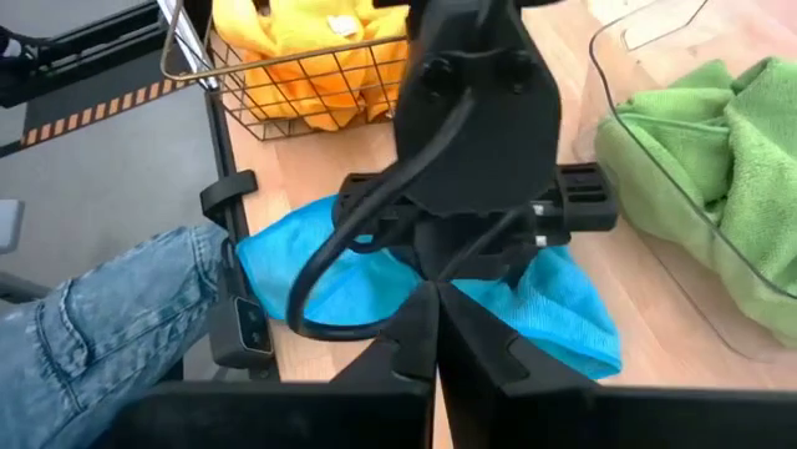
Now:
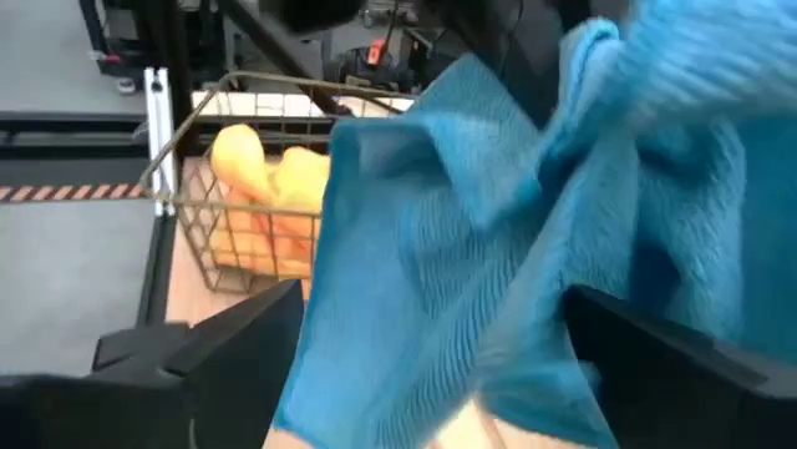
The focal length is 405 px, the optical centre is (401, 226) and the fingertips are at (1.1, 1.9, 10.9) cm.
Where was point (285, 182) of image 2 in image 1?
[278, 30]
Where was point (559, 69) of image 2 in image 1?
out of view
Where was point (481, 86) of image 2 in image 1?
out of view
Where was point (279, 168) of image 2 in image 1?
[271, 18]
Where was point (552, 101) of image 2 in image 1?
out of view
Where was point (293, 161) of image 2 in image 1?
[277, 8]
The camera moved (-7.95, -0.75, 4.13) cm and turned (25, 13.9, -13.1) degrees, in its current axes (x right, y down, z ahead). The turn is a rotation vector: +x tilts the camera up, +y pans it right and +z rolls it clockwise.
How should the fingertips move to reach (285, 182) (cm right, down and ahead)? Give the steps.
Same point in image 1: (278, 30)
Lens distortion: small
With the camera's turn undone = (278, 30) rotated by (-25, -13.9, 13.1) degrees = (211, 179)
Shift in x = 211 - 285 = -74 px
Pixels from centre = 211 - 401 = -190 px
Depth = (focal length * move right - pixels from centre * move ahead) / shift = (405 * (-7.95) - (-190) * 4.13) / (-74) = (-3219.75 - (-784.7)) / (-74) = -2435.05 / (-74) = 32.9 cm
Right of the camera = (x - centre x) * depth / focal length = (285 - 401) * 32.9 / 405 = -9.4 cm
Down from the camera = (y - centre y) * depth / focal length = (182 - 226) * 32.9 / 405 = -3.6 cm
Offset = (right, down, depth) - fingertips = (-9.4, -3.6, 32.9) - (1.1, 1.9, 10.9) = (-10.5, -5.5, 22.0) cm
If I closed now, would that point be between the fingertips? no
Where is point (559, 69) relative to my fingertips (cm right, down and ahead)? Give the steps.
Same point in image 1: out of view, so can't triangulate
Depth ~ 10.7 cm
Right of the camera = (x - centre x) * depth / focal length = (559 - 401) * 10.7 / 405 = 4.2 cm
Down from the camera = (y - centre y) * depth / focal length = (69 - 226) * 10.7 / 405 = -4.1 cm
Offset = (right, down, depth) - fingertips = (4.2, -4.1, 10.7) - (1.1, 1.9, 10.9) = (3.1, -6.0, -0.2) cm
If I closed now, would that point be between the fingertips? no
